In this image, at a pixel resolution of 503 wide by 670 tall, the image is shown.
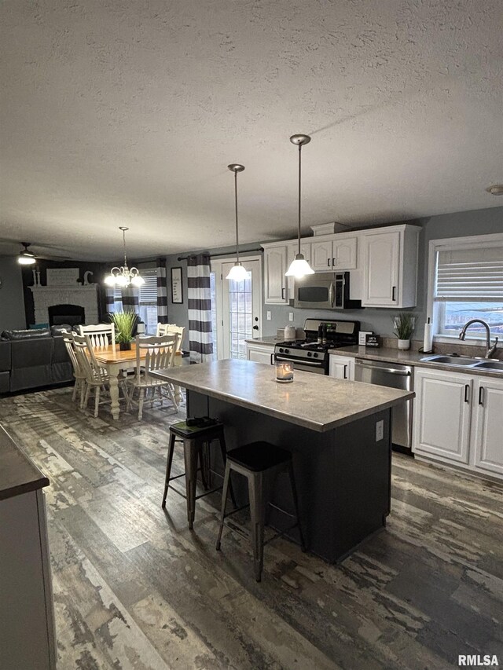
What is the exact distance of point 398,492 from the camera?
2926 millimetres

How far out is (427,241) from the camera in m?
3.93

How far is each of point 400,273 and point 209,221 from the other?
209 cm

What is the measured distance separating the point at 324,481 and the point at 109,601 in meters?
1.23

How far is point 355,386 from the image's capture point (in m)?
2.52

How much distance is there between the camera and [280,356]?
449cm

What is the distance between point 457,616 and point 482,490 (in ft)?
4.60

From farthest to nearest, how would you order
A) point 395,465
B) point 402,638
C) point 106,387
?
point 106,387
point 395,465
point 402,638

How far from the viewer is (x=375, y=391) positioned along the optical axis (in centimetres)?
238

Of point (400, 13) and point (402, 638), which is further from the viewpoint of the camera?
point (402, 638)

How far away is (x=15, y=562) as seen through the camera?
1.27 meters

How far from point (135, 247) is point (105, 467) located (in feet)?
13.5

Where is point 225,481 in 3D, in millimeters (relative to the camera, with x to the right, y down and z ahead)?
(-148, 850, 2256)

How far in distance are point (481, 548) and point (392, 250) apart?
2.62 m

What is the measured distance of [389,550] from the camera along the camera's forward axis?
2.27 m

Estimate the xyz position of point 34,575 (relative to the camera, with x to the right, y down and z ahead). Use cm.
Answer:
(-73, 81, 131)

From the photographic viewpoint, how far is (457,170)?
2.54m

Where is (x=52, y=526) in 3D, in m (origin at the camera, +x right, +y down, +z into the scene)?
(-1.28, 1.23, 2.51)

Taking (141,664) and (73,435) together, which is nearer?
(141,664)

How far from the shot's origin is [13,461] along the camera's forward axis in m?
1.42

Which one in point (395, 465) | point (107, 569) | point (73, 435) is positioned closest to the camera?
point (107, 569)

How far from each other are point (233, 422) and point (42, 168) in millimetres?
2140
